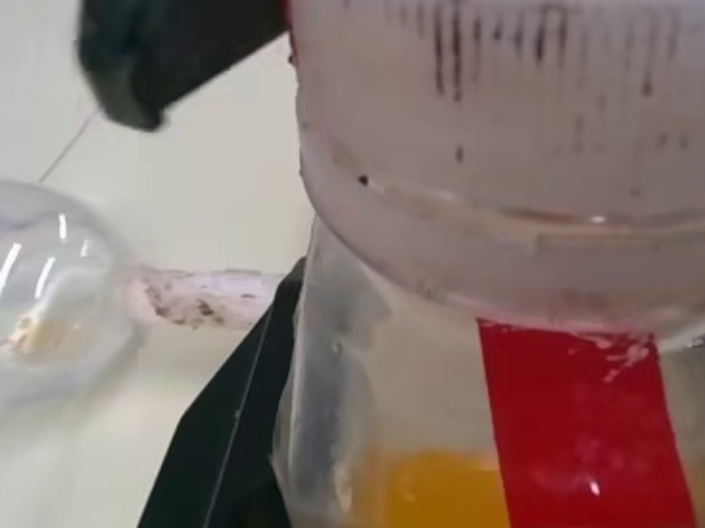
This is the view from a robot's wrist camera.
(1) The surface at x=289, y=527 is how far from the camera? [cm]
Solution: 6.4 centimeters
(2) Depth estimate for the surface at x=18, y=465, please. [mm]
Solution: 246 millimeters
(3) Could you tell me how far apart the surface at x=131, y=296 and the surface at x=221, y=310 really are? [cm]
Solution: 2.9 centimeters
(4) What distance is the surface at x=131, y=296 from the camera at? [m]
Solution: 0.254 meters
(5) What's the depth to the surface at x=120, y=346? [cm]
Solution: 25.9 centimeters
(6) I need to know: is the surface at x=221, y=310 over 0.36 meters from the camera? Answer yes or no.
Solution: no
